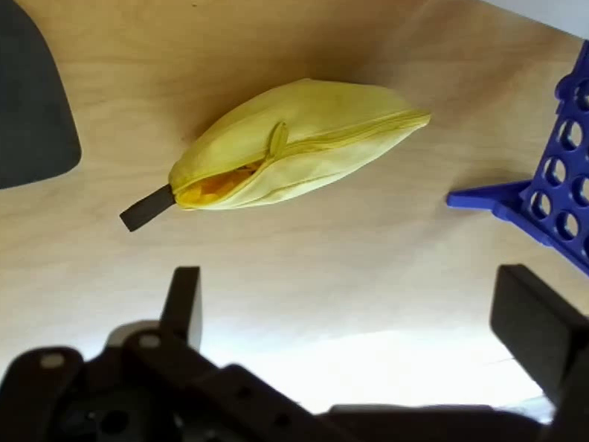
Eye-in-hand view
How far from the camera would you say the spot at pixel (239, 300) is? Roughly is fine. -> I'd say 21 inches.
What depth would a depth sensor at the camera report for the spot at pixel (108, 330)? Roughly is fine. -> Estimated at 19 inches.
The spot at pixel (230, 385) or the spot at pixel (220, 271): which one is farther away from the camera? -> The spot at pixel (220, 271) is further.
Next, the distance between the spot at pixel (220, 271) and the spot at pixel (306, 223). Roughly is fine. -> It's about 4 inches.
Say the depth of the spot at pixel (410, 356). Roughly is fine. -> Around 28 inches.
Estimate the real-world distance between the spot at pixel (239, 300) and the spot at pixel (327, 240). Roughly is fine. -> Estimated: 4 inches.
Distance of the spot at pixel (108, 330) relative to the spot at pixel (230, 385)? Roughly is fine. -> Roughly 17 inches.
